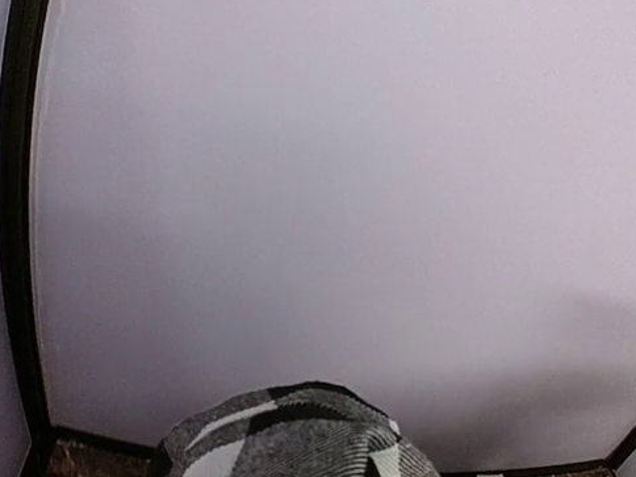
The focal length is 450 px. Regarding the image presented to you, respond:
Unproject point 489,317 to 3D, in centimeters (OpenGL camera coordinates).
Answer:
(23.3, -10.8, -57.8)

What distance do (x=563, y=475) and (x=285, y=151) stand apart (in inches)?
33.64

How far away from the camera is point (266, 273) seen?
0.512 m

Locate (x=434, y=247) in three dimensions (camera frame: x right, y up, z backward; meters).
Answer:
(0.137, -0.011, -0.520)

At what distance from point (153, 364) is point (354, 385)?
0.275 metres

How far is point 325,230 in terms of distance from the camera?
49.6cm

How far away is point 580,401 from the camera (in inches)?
27.66

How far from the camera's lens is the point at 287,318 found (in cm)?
54.2

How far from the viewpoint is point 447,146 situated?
18.37 inches

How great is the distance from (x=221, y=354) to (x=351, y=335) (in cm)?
16.8

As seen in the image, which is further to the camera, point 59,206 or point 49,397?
point 49,397

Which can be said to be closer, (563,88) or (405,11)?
(405,11)

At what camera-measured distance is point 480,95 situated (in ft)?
1.454

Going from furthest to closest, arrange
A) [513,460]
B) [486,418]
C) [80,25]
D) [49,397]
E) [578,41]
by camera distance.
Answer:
[513,460]
[486,418]
[49,397]
[578,41]
[80,25]

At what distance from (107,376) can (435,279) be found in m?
0.458

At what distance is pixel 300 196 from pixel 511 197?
0.251 m

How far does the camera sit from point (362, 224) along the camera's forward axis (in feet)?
1.631

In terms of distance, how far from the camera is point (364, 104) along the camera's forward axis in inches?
17.25

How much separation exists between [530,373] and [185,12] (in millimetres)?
687

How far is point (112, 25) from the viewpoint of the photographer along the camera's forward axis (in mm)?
375

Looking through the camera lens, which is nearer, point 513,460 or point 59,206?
point 59,206

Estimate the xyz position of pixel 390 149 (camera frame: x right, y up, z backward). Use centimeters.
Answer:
(7.6, 9.4, -46.2)

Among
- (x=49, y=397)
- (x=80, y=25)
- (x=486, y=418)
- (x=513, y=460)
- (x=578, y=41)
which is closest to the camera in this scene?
(x=80, y=25)
